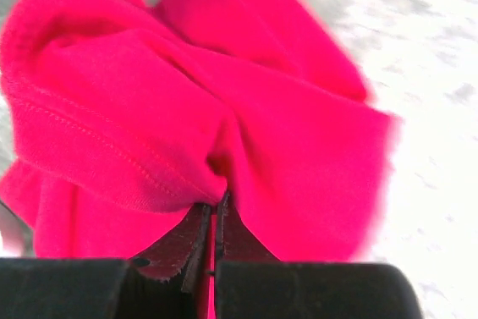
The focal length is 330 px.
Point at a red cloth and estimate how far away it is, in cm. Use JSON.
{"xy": [148, 109], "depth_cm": 13.6}
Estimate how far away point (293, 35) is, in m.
0.185
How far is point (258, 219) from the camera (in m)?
0.166
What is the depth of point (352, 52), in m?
0.210
